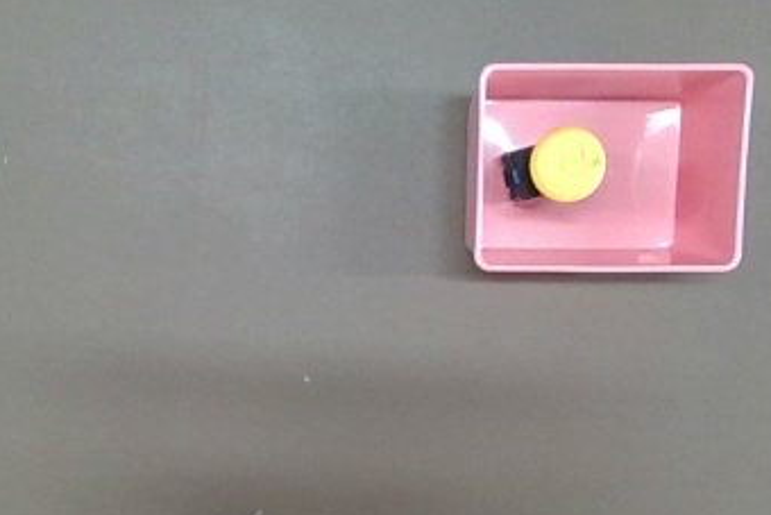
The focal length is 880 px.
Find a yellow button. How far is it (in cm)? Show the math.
Pixel: (568, 162)
Edges: (529, 164), (604, 164)
Span in pixels = 604 − 529 = 75 px
True span ≈ 3.8 cm
Depth = focal length × true span / span in pixels = 880 × 3.8 / 75 = 44.6 cm
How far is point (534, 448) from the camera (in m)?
0.561
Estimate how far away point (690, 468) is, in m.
0.561
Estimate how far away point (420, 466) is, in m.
0.563
